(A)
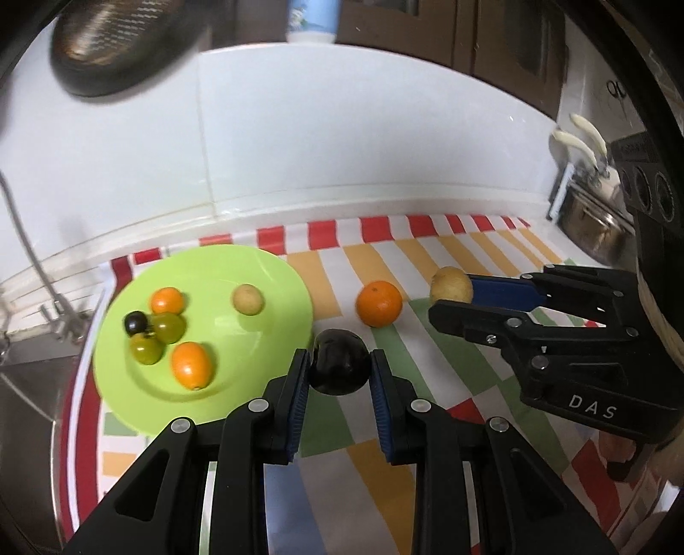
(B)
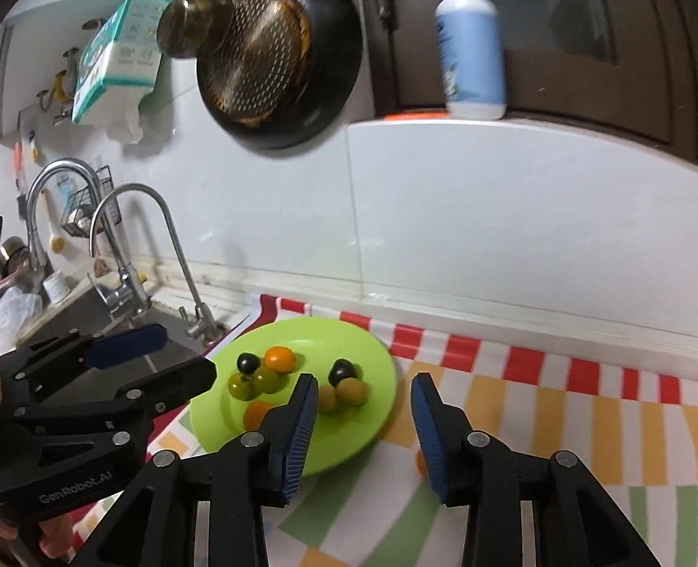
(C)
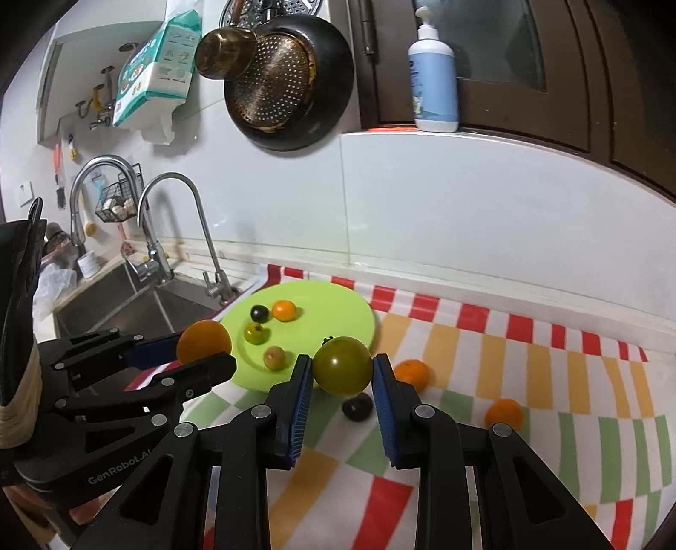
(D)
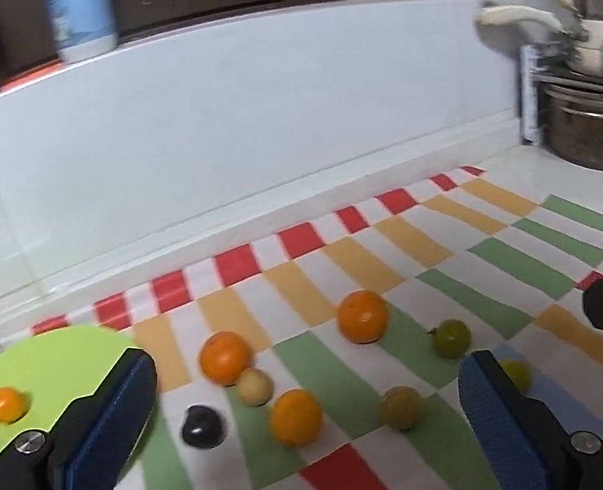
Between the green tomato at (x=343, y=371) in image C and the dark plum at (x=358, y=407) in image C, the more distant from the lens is the dark plum.
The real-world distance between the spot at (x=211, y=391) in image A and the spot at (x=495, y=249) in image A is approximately 40 centimeters.
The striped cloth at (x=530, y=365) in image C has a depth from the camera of 25 centimeters.
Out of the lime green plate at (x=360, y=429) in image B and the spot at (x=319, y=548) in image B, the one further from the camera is the lime green plate at (x=360, y=429) in image B.
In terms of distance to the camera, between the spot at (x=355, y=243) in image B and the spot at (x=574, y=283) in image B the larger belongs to the spot at (x=355, y=243) in image B.
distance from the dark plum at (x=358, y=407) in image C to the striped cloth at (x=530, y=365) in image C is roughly 23 centimeters
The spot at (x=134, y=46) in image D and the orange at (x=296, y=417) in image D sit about 34 centimeters from each other.
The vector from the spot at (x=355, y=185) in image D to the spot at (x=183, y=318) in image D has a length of 25 centimeters.
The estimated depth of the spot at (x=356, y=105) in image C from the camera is 34 centimeters.
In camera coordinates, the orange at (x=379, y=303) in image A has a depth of 22 centimeters.
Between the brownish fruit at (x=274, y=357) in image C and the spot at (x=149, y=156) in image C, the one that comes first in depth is the brownish fruit at (x=274, y=357) in image C.
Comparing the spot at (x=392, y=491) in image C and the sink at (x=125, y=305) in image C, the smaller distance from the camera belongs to the spot at (x=392, y=491) in image C.
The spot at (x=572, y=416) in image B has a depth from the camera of 22 centimeters.
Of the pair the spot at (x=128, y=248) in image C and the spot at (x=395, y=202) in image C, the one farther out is the spot at (x=128, y=248) in image C.
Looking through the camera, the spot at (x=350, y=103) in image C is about 33 centimeters away.
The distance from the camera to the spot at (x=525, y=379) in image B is 27 centimeters.
